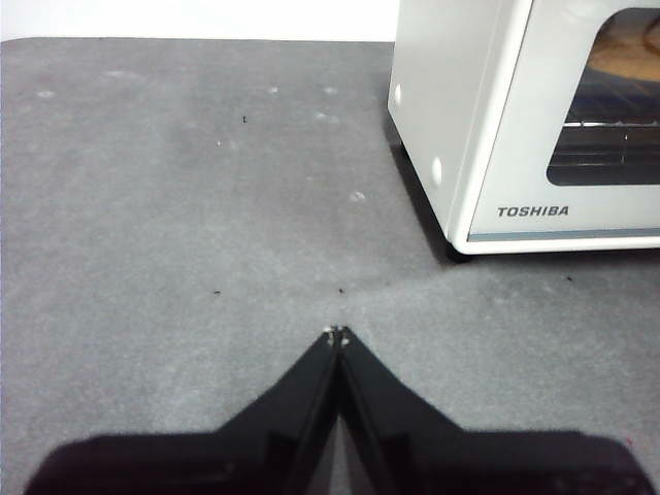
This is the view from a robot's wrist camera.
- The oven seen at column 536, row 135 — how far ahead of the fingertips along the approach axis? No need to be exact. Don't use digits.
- One hundred twenty-four millimetres.
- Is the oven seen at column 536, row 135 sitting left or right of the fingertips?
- Right.
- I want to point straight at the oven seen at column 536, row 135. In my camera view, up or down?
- Up.
